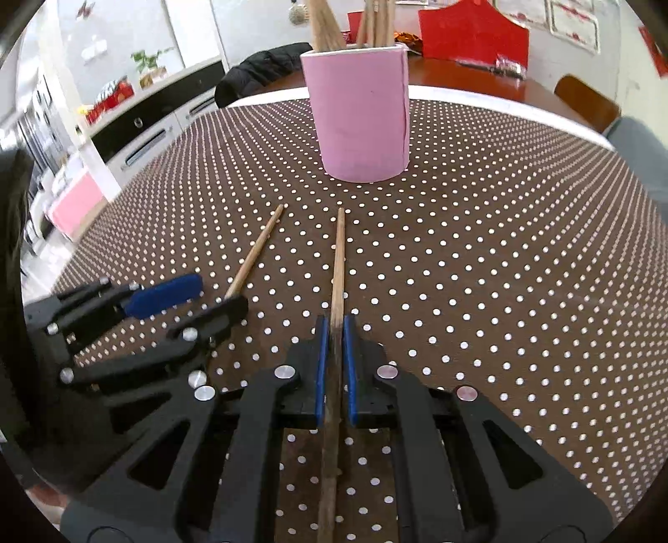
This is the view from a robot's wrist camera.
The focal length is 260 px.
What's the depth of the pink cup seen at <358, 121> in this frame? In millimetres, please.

about 166 millimetres

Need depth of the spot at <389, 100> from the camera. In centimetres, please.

about 15.4 centimetres

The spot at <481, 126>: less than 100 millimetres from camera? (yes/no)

no

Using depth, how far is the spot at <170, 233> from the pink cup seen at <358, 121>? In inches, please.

about 7.5 inches

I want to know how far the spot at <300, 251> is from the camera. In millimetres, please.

about 168 millimetres

